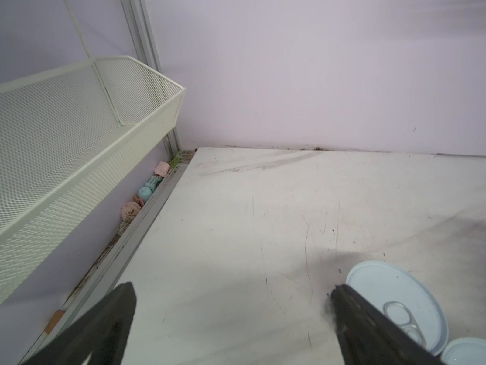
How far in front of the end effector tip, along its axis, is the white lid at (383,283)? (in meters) Around 0.069 m forward.
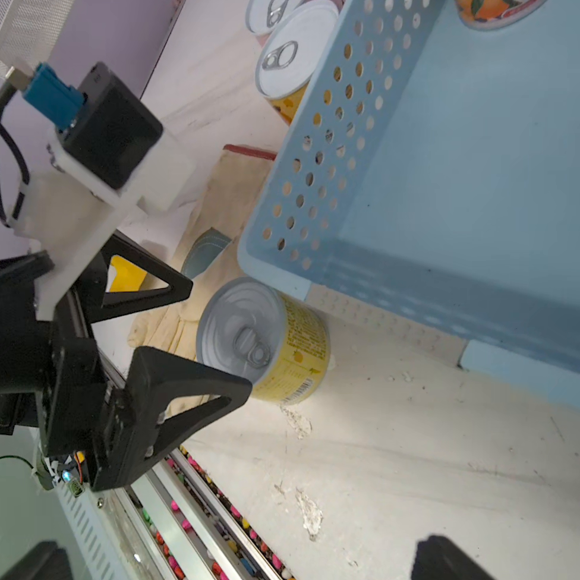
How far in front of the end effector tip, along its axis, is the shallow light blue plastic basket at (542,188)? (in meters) Around 0.175 m forward.
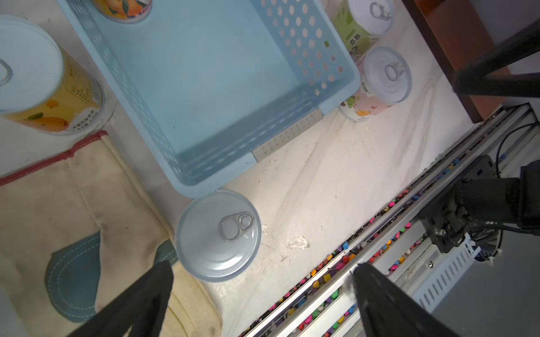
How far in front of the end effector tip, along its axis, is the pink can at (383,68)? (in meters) Around 0.211 m forward.
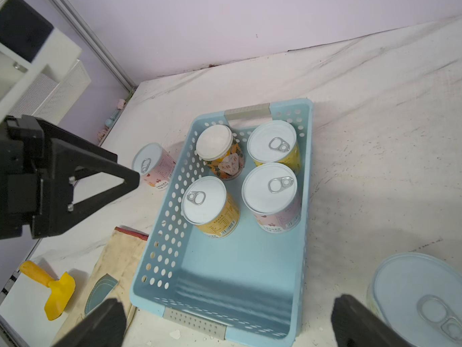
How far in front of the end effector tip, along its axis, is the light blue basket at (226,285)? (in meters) Around 0.166 m forward.
